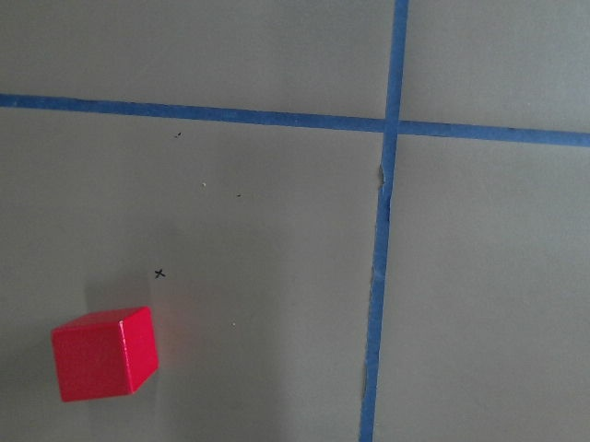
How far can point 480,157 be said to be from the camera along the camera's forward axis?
12.45 inches

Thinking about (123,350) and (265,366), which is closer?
(123,350)

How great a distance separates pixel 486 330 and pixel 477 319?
10 millimetres

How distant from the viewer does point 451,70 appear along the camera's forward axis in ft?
1.035

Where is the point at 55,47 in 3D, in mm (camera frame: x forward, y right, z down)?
(326, -185, -132)

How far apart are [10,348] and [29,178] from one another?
13.5cm

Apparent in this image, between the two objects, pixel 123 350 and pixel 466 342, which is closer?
pixel 123 350

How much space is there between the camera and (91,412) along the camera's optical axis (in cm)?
33.2

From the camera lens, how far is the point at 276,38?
1.049ft

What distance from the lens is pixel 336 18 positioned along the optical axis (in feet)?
1.042

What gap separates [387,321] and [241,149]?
171mm

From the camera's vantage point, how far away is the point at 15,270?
33.2 cm

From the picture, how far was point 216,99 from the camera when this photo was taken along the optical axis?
0.322m

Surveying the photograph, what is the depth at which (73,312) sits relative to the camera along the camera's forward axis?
0.331 meters

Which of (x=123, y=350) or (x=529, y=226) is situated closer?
(x=123, y=350)

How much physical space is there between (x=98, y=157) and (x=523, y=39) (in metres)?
0.331

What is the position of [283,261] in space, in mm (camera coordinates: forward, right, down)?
(323, -10, 31)

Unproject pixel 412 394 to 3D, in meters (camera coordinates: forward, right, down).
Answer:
(0.322, 0.088, 0.132)

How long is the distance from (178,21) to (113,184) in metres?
0.133

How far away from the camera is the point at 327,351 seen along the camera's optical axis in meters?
0.324

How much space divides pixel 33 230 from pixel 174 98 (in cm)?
15.0
